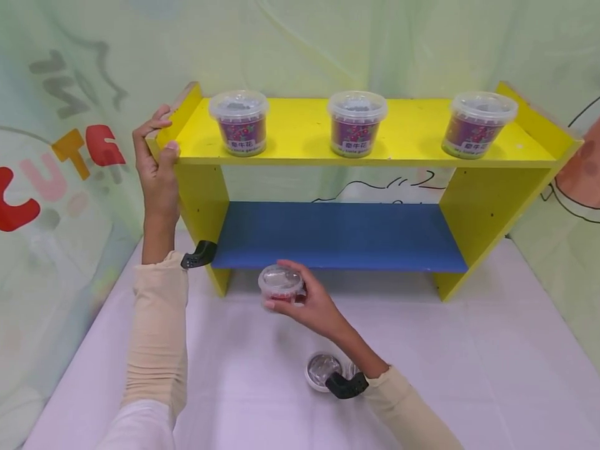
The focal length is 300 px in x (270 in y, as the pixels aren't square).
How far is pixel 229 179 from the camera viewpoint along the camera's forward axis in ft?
2.16

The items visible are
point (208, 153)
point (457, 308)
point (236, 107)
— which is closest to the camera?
point (236, 107)

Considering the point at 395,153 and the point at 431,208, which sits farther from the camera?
the point at 431,208

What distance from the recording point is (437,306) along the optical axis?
66.0 cm

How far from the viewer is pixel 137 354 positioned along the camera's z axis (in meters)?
0.35

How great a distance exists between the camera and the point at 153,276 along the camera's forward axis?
14.47 inches

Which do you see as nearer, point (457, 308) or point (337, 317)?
point (337, 317)

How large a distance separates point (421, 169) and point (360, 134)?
1.135 ft

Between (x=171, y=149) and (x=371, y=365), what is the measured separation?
0.40m

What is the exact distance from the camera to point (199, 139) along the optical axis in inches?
16.04

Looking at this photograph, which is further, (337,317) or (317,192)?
(317,192)

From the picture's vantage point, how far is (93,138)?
1.941 ft

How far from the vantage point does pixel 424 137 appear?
1.300 feet

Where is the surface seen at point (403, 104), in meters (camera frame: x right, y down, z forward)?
(0.167, -0.214, 0.481)

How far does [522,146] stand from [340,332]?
36.2 centimetres

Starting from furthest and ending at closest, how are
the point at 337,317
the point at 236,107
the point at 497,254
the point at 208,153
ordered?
the point at 497,254
the point at 337,317
the point at 208,153
the point at 236,107

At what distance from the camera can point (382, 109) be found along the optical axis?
0.34 metres

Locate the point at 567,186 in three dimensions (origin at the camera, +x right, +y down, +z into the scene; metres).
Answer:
(0.581, -0.093, 0.648)

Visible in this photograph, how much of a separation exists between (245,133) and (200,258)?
19.0cm

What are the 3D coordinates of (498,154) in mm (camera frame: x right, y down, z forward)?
(248, -98, 374)

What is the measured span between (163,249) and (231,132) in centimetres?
18.7

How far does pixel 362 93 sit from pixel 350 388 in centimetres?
42.1

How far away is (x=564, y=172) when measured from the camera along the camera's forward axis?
65.9 cm
